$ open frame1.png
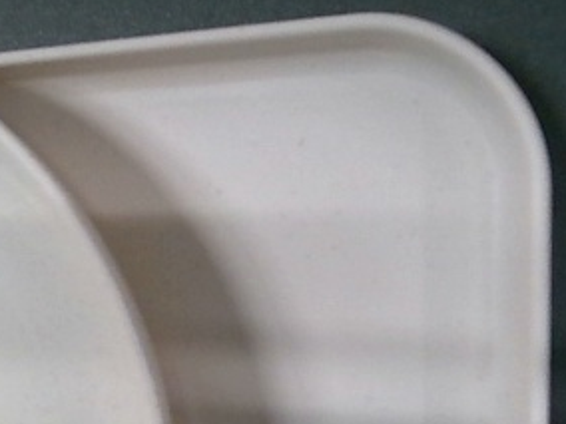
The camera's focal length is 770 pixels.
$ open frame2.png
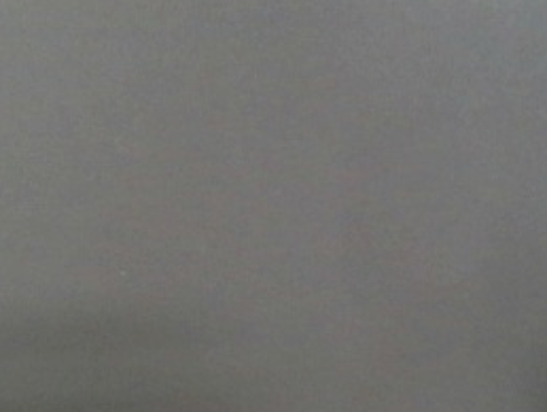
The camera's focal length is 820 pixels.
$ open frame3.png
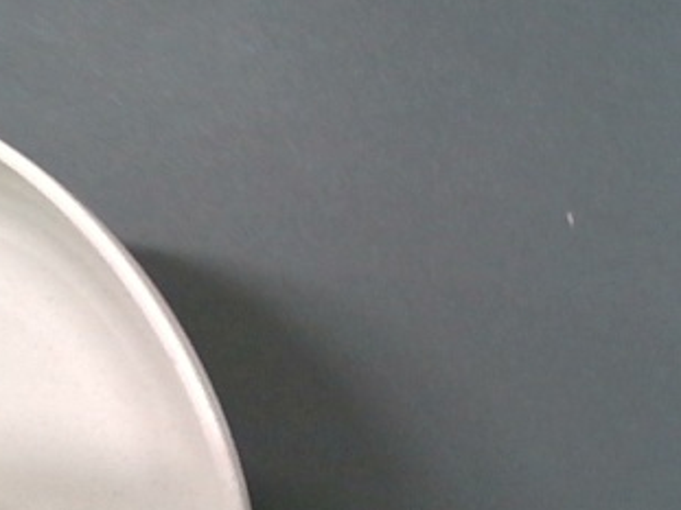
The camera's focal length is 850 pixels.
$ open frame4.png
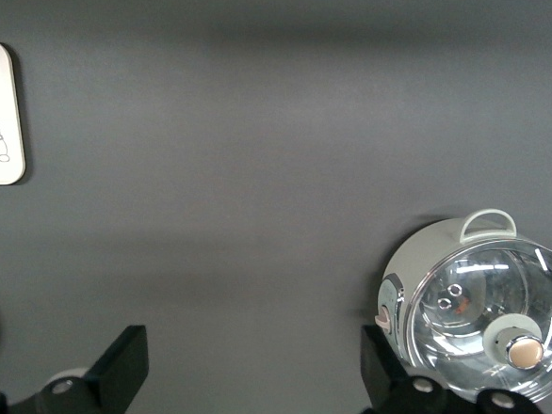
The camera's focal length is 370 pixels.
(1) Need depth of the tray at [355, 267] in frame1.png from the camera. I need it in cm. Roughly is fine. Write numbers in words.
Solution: Seventeen centimetres.
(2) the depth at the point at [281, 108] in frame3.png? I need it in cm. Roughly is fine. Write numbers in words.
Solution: Twenty-four centimetres.
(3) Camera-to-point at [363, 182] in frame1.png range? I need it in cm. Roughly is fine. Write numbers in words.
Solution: Sixteen centimetres.
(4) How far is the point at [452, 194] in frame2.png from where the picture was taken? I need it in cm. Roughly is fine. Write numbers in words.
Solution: Fifty-six centimetres.
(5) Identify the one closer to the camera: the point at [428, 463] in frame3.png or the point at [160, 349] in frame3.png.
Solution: The point at [160, 349] in frame3.png.
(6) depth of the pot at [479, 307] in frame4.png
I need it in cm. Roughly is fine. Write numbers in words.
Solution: Fifty-six centimetres.
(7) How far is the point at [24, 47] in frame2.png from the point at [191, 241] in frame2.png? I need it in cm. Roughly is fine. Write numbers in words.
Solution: Seventeen centimetres.
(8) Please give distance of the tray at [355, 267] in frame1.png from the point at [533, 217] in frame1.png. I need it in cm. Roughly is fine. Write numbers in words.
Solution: Four centimetres.
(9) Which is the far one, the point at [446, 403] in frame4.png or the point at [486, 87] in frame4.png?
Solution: The point at [486, 87] in frame4.png.
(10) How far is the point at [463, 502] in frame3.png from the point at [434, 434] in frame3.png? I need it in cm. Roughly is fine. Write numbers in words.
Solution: Two centimetres.
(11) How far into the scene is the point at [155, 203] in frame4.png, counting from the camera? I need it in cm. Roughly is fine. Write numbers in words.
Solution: Fifty-nine centimetres.
